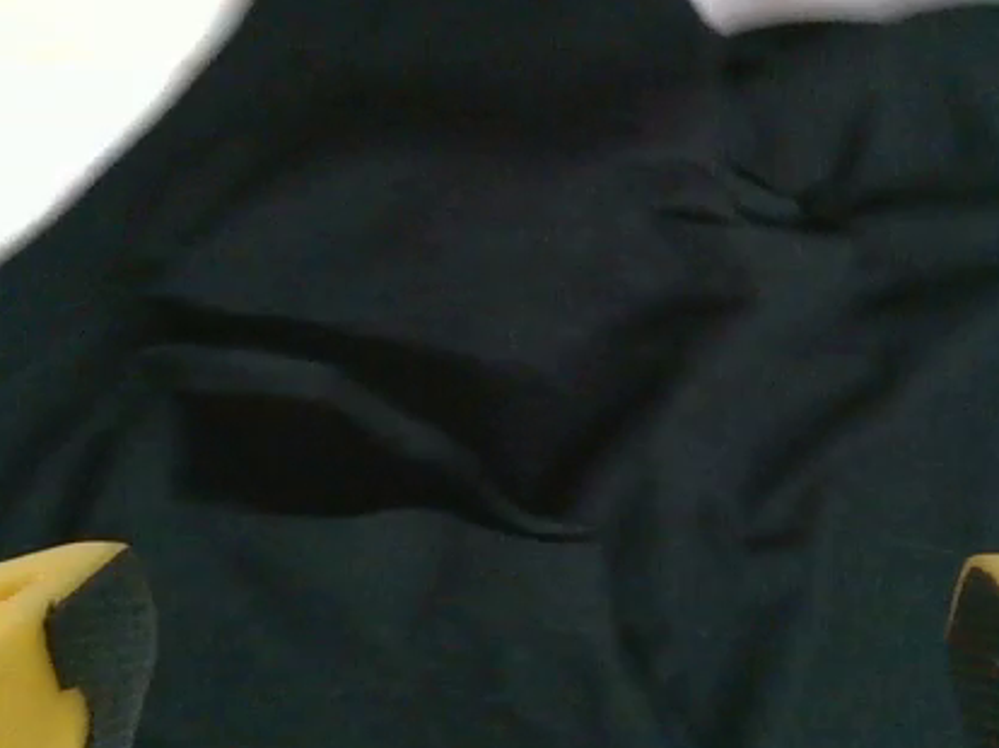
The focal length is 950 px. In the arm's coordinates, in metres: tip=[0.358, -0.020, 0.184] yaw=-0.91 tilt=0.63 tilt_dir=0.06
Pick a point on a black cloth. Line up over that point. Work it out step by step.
Black cloth: pixel (553, 370)
Spot straight below the gripper: (309, 419)
Offset right in the image: about 0.068 m
Offset up in the image: about 0.011 m
Image right, in the arm's axes = (cos(yaw), sin(yaw)) = (cos(-0.91), sin(-0.91)) = (0.614, -0.790)
Image up, in the arm's axes = (-sin(yaw), cos(yaw)) = (0.790, 0.614)
Move = offset right * image right + offset up * image up = 0.068 * (0.614, -0.790) + 0.011 * (0.790, 0.614) = (0.050, -0.047) m
Goal = tip + move = (0.358, -0.020) + (0.050, -0.047) = (0.408, -0.067) m
Length of the move = sqrt(0.050^2 + (-0.047)^2) = 0.069 m
Lined up already (within 0.02 m)? 0.069 >= 0.02, so no
